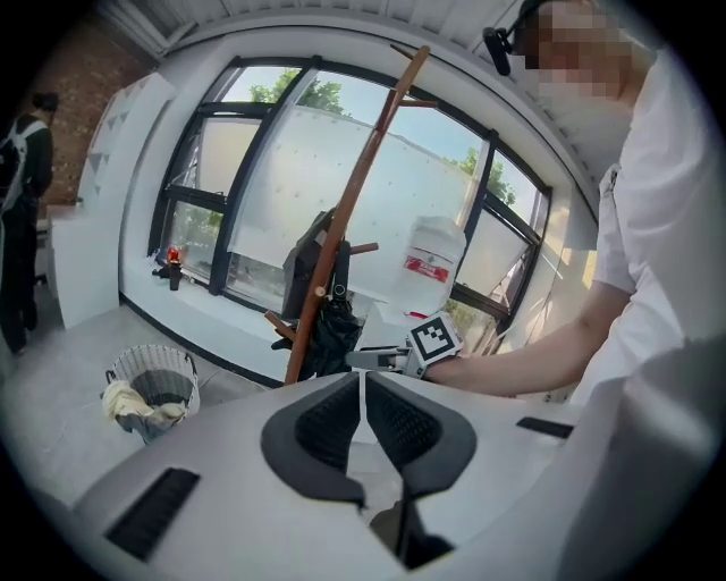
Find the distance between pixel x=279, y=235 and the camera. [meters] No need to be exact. 1.16 m
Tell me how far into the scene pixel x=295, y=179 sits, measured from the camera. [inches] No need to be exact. 42 in
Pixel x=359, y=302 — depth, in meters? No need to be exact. 1.40 m
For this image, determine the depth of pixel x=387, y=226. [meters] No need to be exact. 1.21 m
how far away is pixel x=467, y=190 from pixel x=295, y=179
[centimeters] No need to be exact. 138 cm
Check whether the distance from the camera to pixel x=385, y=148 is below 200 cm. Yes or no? Yes
